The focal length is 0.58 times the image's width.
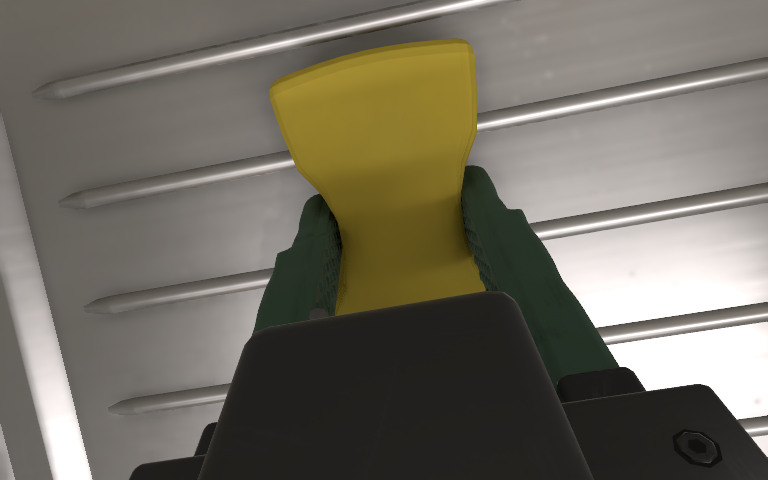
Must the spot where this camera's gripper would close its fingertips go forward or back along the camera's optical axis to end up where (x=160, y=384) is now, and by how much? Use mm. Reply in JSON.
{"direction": "forward", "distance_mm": 26}

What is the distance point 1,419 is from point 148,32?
0.568 ft

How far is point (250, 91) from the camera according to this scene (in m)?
0.179

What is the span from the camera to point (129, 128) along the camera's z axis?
183 mm

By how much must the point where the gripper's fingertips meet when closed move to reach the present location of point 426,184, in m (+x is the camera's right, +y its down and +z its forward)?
(0.008, -0.003, -0.027)

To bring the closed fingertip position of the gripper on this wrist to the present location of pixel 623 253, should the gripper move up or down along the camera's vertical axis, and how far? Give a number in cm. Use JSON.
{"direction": "down", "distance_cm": 2.0}

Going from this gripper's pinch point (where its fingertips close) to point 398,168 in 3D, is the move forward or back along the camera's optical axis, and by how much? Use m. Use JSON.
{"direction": "back", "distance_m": 0.028}

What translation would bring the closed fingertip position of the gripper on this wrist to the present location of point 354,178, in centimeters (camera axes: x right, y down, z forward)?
(-1.4, -0.5, -2.6)

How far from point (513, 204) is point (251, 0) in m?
0.128

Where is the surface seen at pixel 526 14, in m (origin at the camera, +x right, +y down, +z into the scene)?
(0.053, -0.084, 0.169)

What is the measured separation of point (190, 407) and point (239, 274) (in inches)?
2.46

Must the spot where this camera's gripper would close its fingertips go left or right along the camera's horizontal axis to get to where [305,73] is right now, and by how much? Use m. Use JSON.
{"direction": "left", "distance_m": 0.029}

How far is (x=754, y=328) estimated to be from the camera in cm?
17.4

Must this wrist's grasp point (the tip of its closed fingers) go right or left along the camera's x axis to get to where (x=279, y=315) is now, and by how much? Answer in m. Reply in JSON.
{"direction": "left", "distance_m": 0.029}

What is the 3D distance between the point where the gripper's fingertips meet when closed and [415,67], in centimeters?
4.9

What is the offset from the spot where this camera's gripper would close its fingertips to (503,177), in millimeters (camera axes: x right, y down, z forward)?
(41, -10, 7)

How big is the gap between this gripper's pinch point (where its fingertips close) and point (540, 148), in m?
0.059

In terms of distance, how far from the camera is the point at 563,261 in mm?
177

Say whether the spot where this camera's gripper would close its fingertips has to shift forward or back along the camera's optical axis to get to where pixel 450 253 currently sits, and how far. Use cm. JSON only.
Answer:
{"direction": "back", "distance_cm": 2.5}

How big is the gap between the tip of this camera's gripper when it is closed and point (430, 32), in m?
0.065
